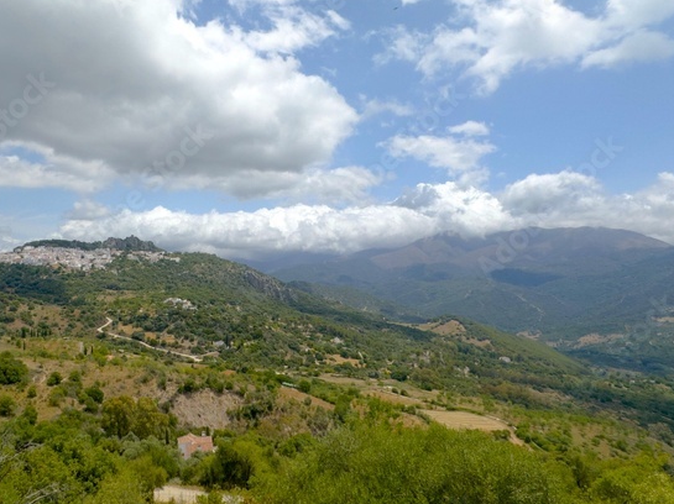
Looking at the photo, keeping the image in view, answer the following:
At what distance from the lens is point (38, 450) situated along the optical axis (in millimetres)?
25317

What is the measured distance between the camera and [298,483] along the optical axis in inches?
789

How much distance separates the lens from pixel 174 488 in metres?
37.2

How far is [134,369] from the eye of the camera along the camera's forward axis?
61.2 metres

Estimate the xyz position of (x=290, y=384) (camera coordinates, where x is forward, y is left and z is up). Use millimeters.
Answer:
(76542, 8977, -22548)

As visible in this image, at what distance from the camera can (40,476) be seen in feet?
63.9

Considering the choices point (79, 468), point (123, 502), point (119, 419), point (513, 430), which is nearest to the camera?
point (123, 502)

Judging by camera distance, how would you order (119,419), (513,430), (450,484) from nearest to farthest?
(450,484) → (119,419) → (513,430)

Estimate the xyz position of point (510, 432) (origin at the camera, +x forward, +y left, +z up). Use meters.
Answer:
(72.06, -22.59, -26.23)

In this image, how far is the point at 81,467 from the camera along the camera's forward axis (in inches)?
1022

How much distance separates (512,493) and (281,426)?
49.2 metres

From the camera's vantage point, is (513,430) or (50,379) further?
(513,430)

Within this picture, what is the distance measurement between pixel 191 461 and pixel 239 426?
1762 cm

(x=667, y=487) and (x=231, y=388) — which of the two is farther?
(x=231, y=388)

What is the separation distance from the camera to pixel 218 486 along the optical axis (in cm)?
3733

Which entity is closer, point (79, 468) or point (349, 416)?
point (79, 468)

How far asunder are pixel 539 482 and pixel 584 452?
61.6 m

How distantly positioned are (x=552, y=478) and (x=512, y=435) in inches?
2536

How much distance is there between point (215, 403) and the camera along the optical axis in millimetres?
61502

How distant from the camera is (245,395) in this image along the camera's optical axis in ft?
210

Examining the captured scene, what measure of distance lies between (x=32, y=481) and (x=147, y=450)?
22.8 meters

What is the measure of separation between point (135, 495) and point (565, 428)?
82771 mm

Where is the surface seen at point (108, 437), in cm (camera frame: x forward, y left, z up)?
(4112, 2206, -1811)
